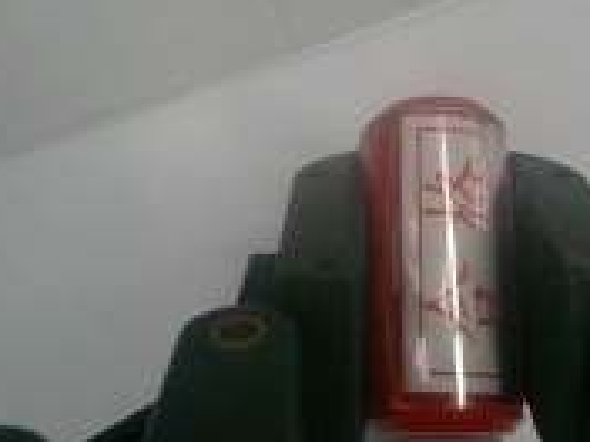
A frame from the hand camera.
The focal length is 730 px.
The actual distance between the spot at (165, 229) and the spot at (279, 65) is close to 0.04 m.
The spot at (165, 229) sits 0.14 m from the camera.
The estimated depth of the spot at (269, 356) from the camera is 0.07 m.
The estimated depth of the spot at (527, 349) from the camera is 0.09 m.
Relative to the camera, the spot at (216, 353) sits at a depth of 0.07 m.
Between the spot at (447, 88) and the spot at (497, 135), the one lying at greater depth is the spot at (447, 88).
